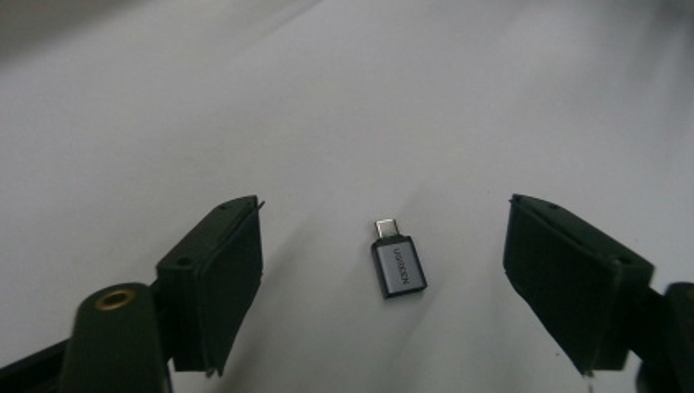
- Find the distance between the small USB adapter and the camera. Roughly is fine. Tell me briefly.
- Looks like 12 cm.
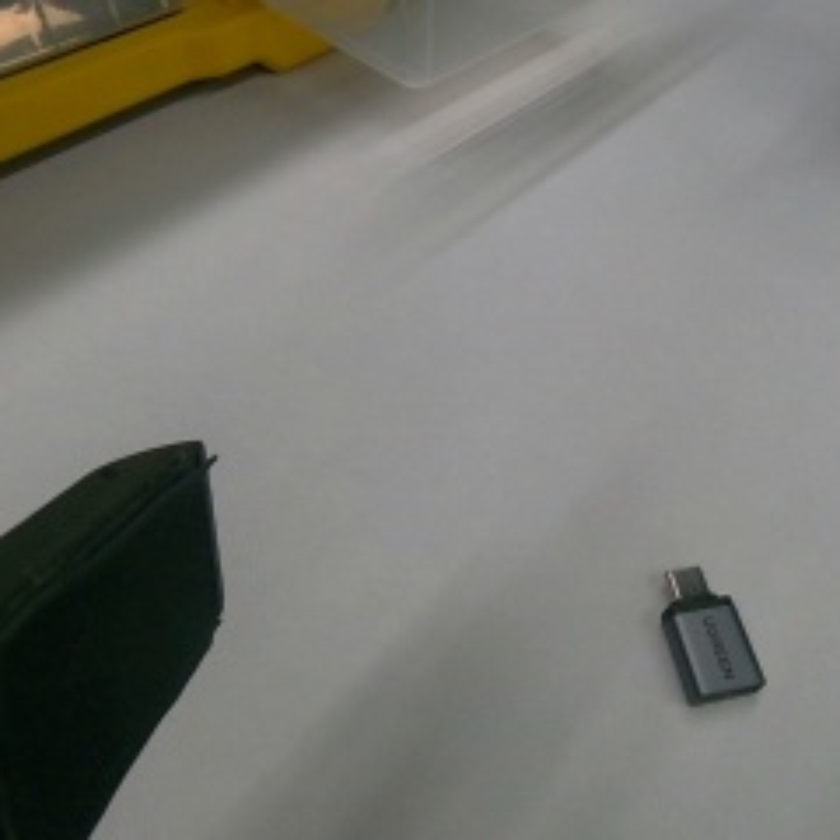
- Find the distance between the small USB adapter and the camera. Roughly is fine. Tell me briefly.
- Looks like 14 cm.
